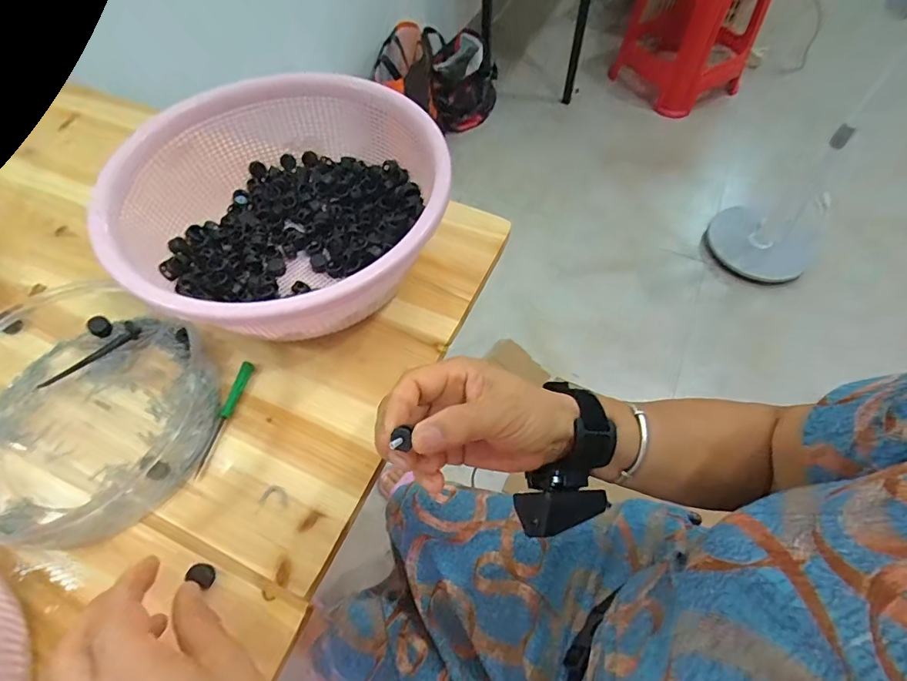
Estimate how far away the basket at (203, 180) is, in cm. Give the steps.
Edges: (87, 207), (446, 207)
True span across the line of sight ≈ 31.5 cm
Apparent span = 446 - 87 = 359 px
Focal length ≈ 470 px
Depth = focal length · true span / apparent span = 470 · 31.5 / 359 = 41.2 cm
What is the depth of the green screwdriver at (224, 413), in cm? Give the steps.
Edges: (250, 362), (194, 476)
True span across the line of sight ≈ 10.3 cm
Apparent span = √((250 - 194)² + (476 - 362)²) = 127 px
Depth = focal length · true span / apparent span = 470 · 10.3 / 127 = 38.1 cm
